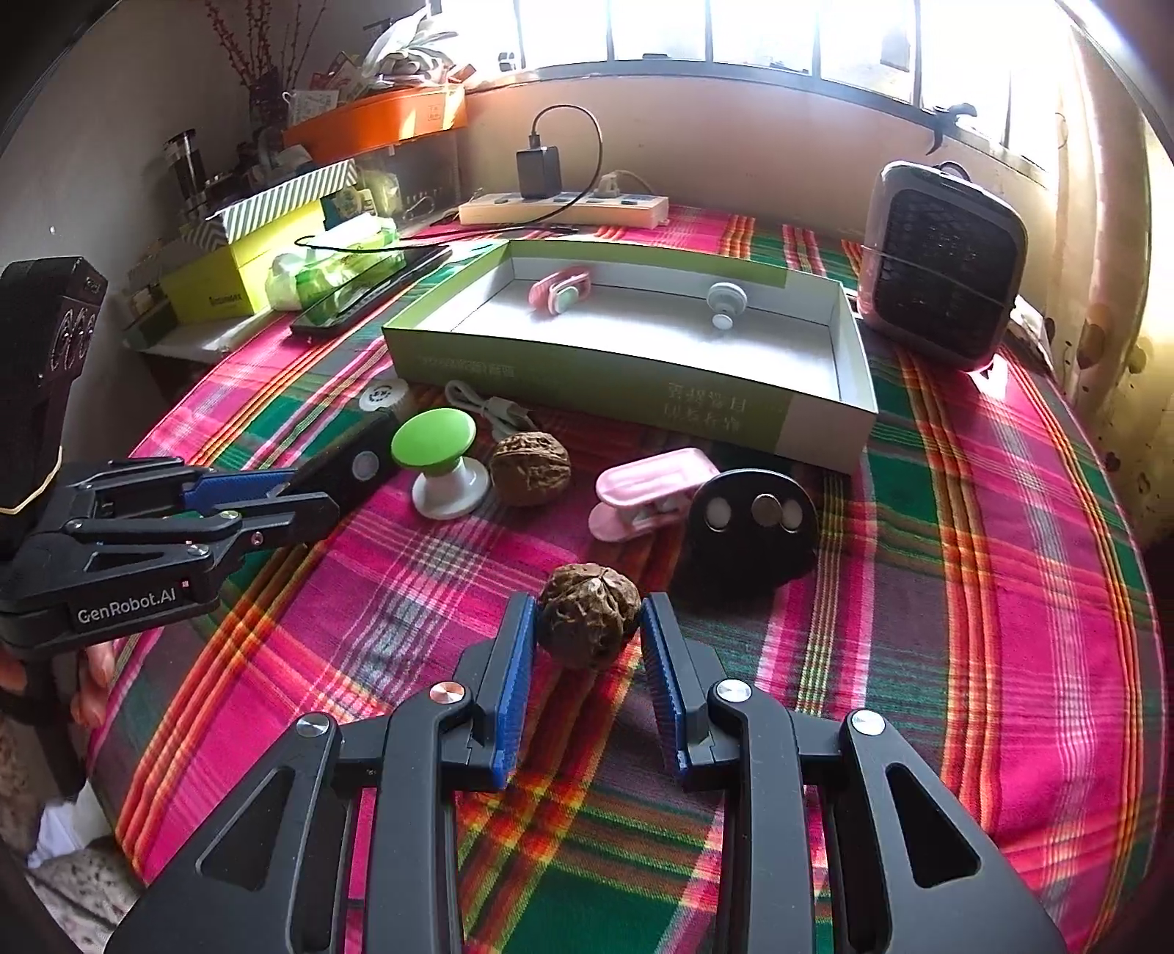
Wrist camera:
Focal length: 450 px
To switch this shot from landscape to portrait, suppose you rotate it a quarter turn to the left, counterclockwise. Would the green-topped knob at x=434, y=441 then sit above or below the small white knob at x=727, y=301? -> Below
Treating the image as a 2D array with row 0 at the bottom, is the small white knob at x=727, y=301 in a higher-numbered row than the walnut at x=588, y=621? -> Yes
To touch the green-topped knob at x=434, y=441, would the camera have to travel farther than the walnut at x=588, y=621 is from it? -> Yes
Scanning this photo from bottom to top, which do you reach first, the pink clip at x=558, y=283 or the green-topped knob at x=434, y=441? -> The green-topped knob
